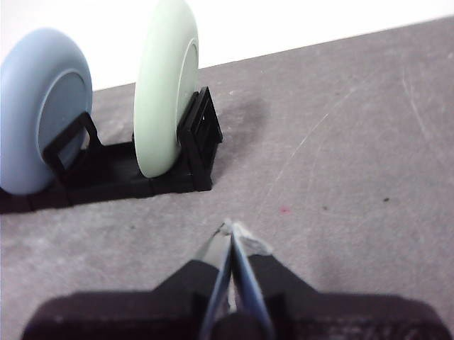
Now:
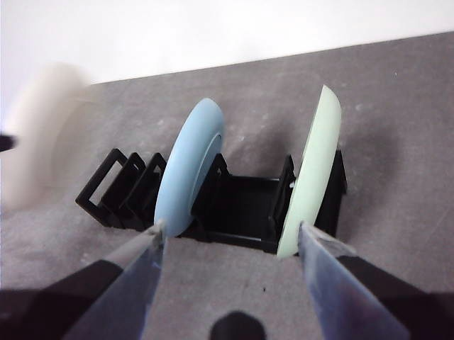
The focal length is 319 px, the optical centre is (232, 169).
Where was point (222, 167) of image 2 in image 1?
[90, 129]
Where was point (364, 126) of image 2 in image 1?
[237, 101]
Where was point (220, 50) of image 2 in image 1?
[104, 72]
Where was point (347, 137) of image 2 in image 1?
[222, 109]
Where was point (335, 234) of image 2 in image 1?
[210, 167]
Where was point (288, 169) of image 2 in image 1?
hidden
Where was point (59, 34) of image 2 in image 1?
out of view
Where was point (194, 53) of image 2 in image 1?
hidden
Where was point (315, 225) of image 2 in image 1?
[179, 126]
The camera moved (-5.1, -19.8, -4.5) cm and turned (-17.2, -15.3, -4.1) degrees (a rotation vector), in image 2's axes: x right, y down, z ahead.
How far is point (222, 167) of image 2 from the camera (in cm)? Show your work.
Same point in image 1: (90, 129)
Lens distortion: small
With the camera's turn undone = (90, 129) rotated by (17.2, 15.3, 4.1) degrees = (182, 24)
Parallax in y = 24 − 167 = -143 px
Pixels from centre = 24 − 169 = -145 px
Depth = (focal length × move down − pixels from centre × move ahead) ÷ parallax = (319 × (-19.8) − (-145) × (-4.5)) ÷ (-143) = (-6316.2 − 652.5) ÷ (-143) = -6968.7 ÷ (-143) = 48.7 cm
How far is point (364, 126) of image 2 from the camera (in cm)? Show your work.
Same point in image 1: (237, 101)
Lens distortion: small
With the camera's turn undone = (237, 101) rotated by (17.2, 15.3, 4.1) degrees = (341, -12)
Parallax in y = -12 − 126 = -138 px
Pixels from centre = -12 − 169 = -181 px
Depth = (focal length × move down − pixels from centre × move ahead) ÷ parallax = (319 × (-19.8) − (-181) × (-4.5)) ÷ (-138) = (-6316.2 − 814.5) ÷ (-138) = -7130.7 ÷ (-138) = 51.7 cm
